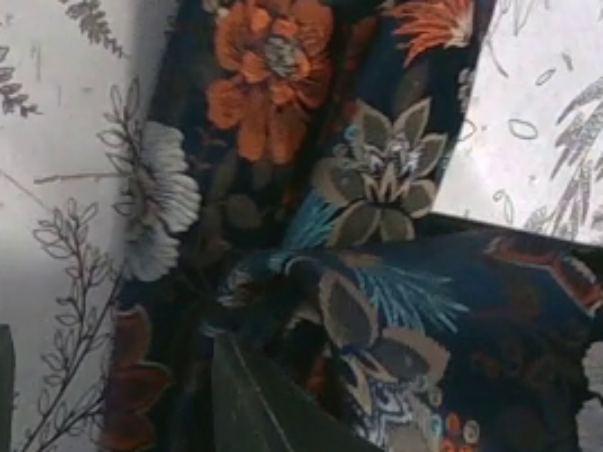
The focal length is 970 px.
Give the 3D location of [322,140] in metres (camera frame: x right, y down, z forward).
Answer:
(0.003, -0.015, 0.169)

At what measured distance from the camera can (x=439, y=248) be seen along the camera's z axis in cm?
15.5

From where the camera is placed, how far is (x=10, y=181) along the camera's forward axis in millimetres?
142

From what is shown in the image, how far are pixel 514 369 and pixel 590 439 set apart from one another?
17 mm

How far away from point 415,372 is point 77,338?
0.058m

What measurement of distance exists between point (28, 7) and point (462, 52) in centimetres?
8.0

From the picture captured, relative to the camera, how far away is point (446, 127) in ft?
0.592

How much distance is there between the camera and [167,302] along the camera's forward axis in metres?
0.157

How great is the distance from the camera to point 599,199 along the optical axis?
27.3 centimetres

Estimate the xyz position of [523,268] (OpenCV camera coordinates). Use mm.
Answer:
(33, 6, 155)

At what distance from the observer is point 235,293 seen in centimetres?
15.5

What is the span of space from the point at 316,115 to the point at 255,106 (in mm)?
14

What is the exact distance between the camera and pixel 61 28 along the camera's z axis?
14.2 cm

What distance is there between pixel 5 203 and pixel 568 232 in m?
0.167

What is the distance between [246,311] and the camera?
0.153 metres

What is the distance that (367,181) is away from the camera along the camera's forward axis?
17.1 centimetres

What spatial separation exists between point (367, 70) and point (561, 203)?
0.109 meters

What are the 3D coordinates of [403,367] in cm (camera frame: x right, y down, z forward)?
(1.3, 1.9, 13.2)
